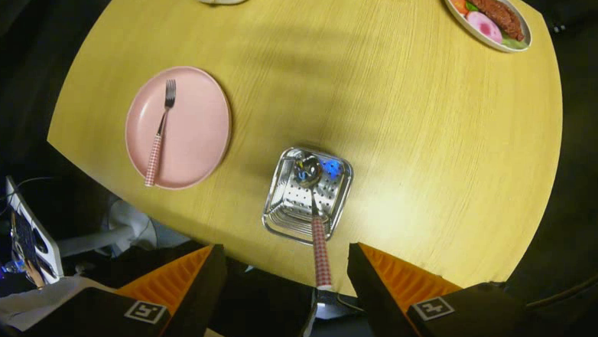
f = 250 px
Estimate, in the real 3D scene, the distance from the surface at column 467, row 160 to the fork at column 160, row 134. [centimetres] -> 47.3
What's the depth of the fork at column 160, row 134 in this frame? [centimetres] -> 35.5
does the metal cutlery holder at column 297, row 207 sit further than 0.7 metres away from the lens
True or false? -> False.
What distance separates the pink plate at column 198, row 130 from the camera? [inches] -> 14.0
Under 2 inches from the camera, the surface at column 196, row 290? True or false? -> False.
